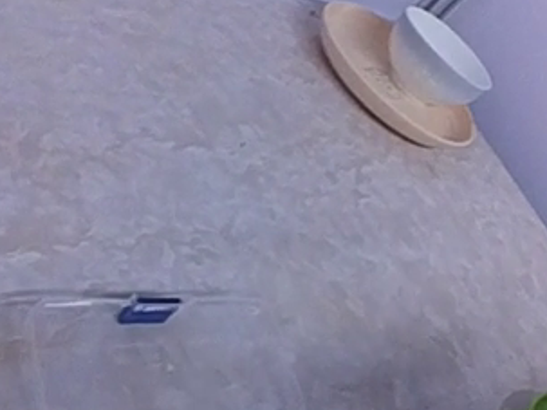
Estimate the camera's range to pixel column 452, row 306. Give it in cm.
45.8 centimeters
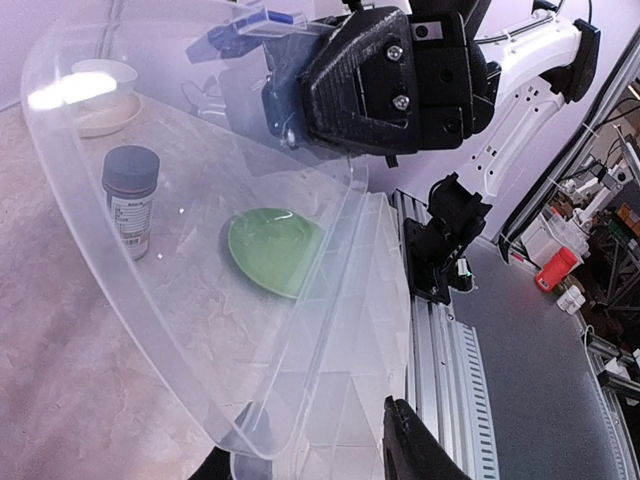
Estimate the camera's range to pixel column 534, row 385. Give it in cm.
44.4 centimeters
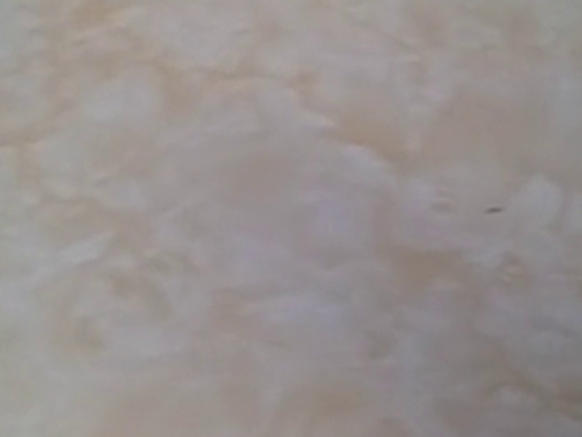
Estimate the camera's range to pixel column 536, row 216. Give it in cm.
25.1 centimeters
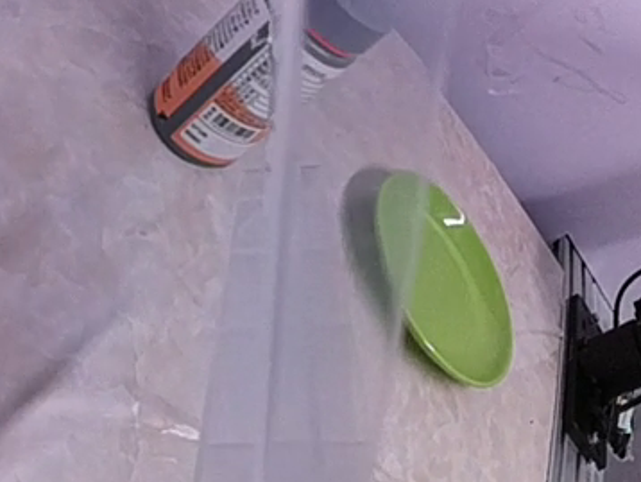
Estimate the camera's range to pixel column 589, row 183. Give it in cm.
69.5 centimeters
